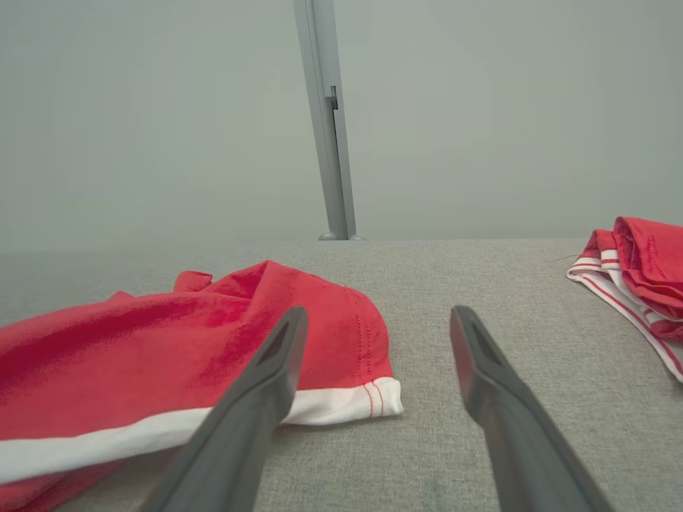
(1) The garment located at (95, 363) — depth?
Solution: 0.171 m
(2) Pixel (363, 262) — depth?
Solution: 0.330 m
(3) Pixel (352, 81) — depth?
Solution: 0.597 m
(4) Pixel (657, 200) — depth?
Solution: 0.559 m
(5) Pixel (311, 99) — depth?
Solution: 0.638 m
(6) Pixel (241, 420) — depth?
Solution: 0.069 m
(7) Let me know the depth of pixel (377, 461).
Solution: 0.148 m
